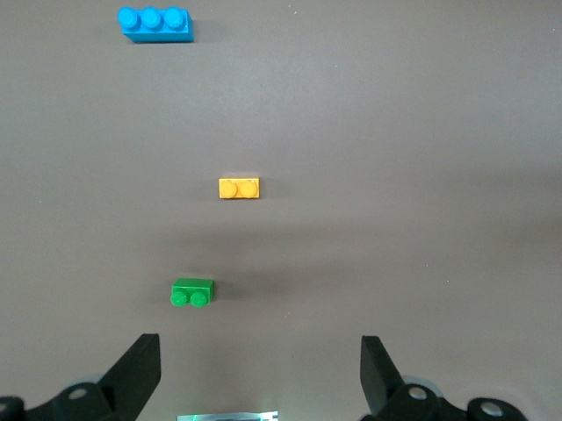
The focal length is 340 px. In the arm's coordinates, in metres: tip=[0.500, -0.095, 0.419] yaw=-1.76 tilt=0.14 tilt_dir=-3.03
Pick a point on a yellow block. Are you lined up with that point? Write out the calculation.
Yellow block: at (231, 188)
Spot straight below the gripper: (266, 195)
Error right in the picture ~ -0.055 m
Error up in the picture ~ 0.020 m
Picture right, in the arm's axes = (cos(yaw), sin(yaw)) = (cos(-1.76), sin(-1.76)) = (-0.188, -0.982)
Picture up, in the arm's axes = (-sin(yaw), cos(yaw)) = (0.982, -0.188)
Move = error right * picture right + error up * picture up = -0.055 * (-0.188, -0.982) + 0.020 * (0.982, -0.188) = (0.030, 0.050) m
Target = tip + move = (0.500, -0.095) + (0.030, 0.050) = (0.530, -0.045) m
Length of the move = sqrt(0.030**2 + 0.050**2) = 0.058 m
Lined up (within 0.02 m)? 0.058 >= 0.02, so no
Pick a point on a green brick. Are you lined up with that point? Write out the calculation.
Green brick: at (194, 291)
Spot straight below the gripper: (266, 195)
Error right in the picture ~ -0.124 m
Error up in the picture ~ -0.153 m
Picture right, in the arm's axes = (cos(yaw), sin(yaw)) = (cos(-1.76), sin(-1.76)) = (-0.188, -0.982)
Picture up, in the arm's axes = (-sin(yaw), cos(yaw)) = (0.982, -0.188)
Move = error right * picture right + error up * picture up = -0.124 * (-0.188, -0.982) + (-0.153) * (0.982, -0.188) = (-0.127, 0.151) m
Target = tip + move = (0.500, -0.095) + (-0.127, 0.151) = (0.373, 0.056) m
Length of the move = sqrt((-0.127)**2 + 0.151**2) = 0.197 m
Lined up (within 0.02 m)? 0.197 >= 0.02, so no
